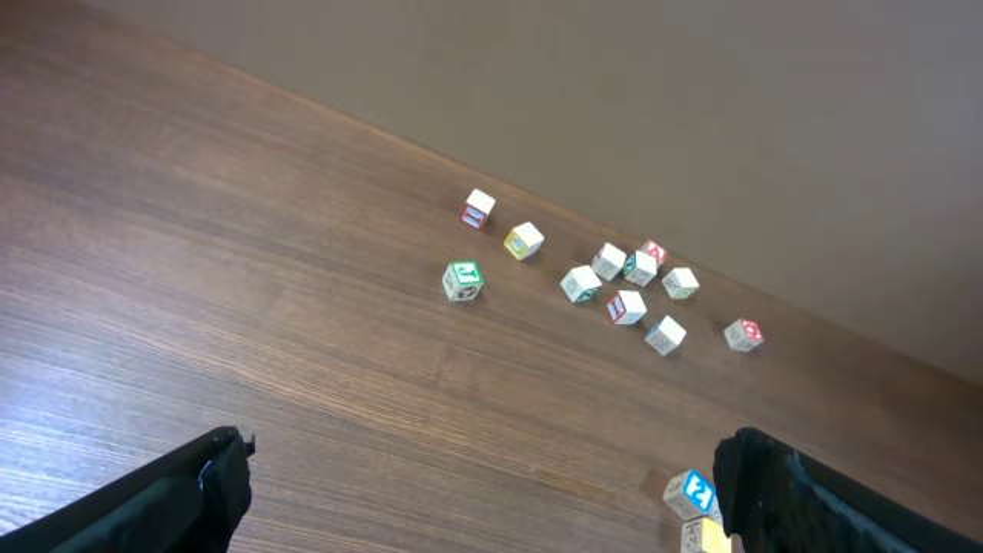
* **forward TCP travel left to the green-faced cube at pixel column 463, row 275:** 39 centimeters
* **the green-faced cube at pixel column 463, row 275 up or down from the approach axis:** down
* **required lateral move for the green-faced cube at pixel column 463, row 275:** left
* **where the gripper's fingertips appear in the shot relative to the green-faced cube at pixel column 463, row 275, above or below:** below
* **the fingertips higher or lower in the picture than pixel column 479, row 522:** higher
